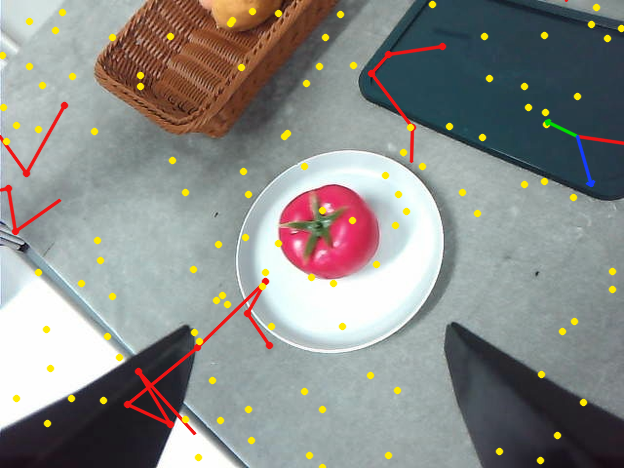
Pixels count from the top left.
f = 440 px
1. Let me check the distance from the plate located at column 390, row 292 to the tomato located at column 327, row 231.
About 3.0 inches.
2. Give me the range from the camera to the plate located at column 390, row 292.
About 14.4 inches.
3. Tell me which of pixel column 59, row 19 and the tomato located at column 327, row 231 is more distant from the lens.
Pixel column 59, row 19.
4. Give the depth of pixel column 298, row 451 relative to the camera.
About 13.6 inches.
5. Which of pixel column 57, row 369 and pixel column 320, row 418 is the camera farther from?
Pixel column 57, row 369.
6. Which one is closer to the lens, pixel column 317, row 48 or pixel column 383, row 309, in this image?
Pixel column 383, row 309.
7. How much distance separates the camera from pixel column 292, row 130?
About 18.1 inches.
